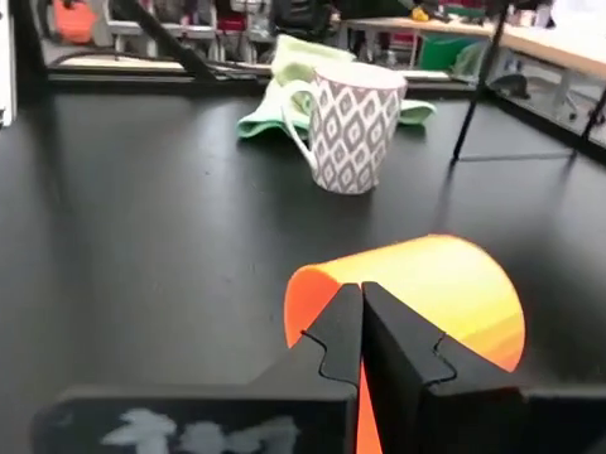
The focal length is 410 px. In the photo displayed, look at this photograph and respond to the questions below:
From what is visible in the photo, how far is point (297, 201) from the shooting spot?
14.68 inches

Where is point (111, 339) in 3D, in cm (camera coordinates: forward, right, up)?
(23.0, -10.7, -6.3)

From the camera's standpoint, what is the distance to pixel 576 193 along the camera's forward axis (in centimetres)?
45.1

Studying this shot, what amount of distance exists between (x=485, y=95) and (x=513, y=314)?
0.68 meters

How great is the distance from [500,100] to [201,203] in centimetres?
61.1

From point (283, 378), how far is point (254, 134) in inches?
17.06

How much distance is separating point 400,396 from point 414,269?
0.370 feet

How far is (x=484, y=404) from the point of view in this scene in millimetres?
39

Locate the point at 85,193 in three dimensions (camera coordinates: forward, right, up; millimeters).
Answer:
(351, -184, 28)

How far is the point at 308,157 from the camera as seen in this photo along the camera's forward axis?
1.273 ft

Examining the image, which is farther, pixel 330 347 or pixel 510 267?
pixel 510 267

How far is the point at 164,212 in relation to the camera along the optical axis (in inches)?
13.34

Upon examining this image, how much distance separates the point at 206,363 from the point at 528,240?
0.30 meters

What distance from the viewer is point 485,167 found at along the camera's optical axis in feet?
1.59

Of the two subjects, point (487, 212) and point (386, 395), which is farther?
point (487, 212)

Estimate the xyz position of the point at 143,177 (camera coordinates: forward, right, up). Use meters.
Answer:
(0.383, -0.147, 0.046)

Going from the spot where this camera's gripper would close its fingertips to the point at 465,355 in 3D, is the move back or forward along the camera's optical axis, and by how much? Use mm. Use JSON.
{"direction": "back", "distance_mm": 45}

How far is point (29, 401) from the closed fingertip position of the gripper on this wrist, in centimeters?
18.0

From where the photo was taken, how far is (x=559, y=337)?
0.860 ft

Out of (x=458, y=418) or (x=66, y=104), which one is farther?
(x=66, y=104)

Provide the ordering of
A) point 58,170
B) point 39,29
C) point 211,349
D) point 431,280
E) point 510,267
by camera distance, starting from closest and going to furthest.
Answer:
point 431,280
point 211,349
point 510,267
point 58,170
point 39,29

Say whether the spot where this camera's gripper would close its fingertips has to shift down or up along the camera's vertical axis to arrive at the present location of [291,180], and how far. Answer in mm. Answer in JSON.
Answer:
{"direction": "up", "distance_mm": 65}

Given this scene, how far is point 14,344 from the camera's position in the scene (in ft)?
0.73

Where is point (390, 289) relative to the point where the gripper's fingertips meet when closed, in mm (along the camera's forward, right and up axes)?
(52, 20, -5)

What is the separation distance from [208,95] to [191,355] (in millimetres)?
461

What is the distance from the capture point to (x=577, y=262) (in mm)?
336

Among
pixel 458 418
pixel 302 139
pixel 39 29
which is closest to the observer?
pixel 458 418
